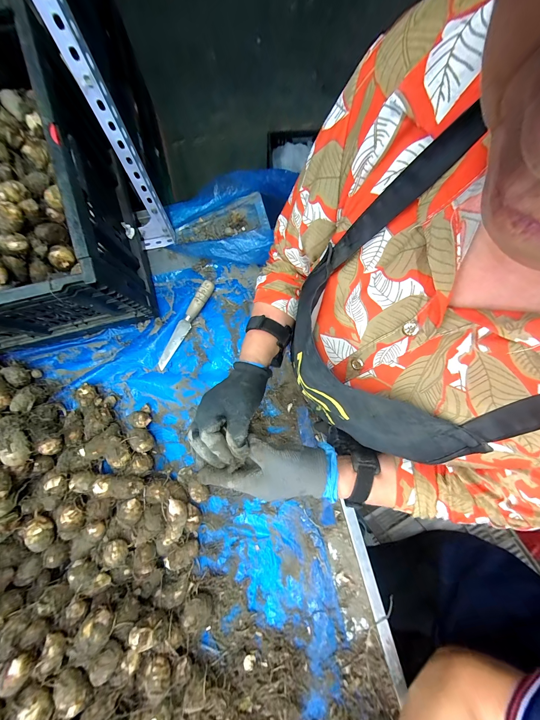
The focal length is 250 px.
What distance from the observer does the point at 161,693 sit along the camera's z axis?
0.367 meters

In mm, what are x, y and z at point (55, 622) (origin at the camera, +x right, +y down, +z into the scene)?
(-310, 378, 365)

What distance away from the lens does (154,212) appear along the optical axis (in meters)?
0.529

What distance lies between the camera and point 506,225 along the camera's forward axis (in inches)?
3.11

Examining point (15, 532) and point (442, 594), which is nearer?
point (15, 532)

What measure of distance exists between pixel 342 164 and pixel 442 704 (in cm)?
67.0

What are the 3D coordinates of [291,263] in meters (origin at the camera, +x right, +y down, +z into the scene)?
(0.030, -0.136, 0.358)

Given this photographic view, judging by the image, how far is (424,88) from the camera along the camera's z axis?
151mm

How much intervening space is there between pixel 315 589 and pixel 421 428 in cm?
41.2

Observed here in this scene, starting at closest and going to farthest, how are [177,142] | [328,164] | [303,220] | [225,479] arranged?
[328,164] < [303,220] < [225,479] < [177,142]

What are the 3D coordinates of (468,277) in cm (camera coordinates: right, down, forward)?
(13.4, -5.5, 17.1)

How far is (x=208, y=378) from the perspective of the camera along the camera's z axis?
20.59 inches

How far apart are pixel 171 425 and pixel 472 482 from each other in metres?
0.473

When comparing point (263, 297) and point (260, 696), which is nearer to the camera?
point (263, 297)

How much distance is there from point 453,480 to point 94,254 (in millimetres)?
534

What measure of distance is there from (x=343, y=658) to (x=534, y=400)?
549 mm

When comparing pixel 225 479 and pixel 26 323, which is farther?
pixel 26 323

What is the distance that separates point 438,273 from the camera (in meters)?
0.165

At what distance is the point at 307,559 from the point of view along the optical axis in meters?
0.451

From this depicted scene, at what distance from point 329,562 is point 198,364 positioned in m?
0.440

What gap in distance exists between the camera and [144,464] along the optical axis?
0.462 meters

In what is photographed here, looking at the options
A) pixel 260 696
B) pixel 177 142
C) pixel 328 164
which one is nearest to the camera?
pixel 328 164

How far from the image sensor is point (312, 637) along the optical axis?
17.11 inches
